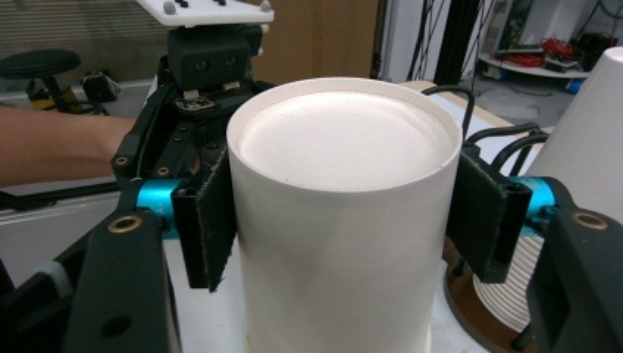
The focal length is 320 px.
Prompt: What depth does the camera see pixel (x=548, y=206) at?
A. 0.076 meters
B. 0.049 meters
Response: A

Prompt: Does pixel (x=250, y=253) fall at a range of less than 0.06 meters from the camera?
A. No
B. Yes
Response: A

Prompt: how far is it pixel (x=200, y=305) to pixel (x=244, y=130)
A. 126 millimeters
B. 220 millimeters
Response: B

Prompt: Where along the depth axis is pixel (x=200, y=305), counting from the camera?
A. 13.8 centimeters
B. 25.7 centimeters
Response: B

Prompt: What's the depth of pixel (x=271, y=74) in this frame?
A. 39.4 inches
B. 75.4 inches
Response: B

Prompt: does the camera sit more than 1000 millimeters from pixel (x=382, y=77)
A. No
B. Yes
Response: B

